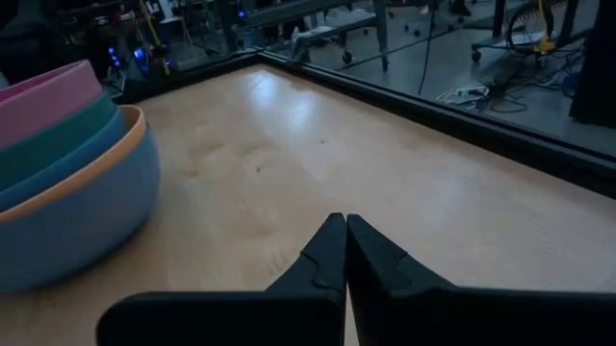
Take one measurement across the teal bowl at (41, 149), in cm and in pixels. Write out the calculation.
Actual size ≈ 1.9 cm
Edges: (47, 129), (62, 156)
Size in the image = √((62 - 47)² + (156 - 129)²) = 31 px
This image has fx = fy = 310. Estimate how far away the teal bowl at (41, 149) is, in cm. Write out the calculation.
Depth = focal length × actual size / size in the image = 310 × 1.9 / 31 = 19.0 cm
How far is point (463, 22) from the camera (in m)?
3.506
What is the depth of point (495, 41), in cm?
256.7
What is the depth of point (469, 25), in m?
3.219
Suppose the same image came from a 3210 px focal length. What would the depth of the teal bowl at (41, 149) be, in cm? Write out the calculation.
Depth = focal length × actual size / size in the image = 3210 × 1.9 / 31 = 196.7 cm
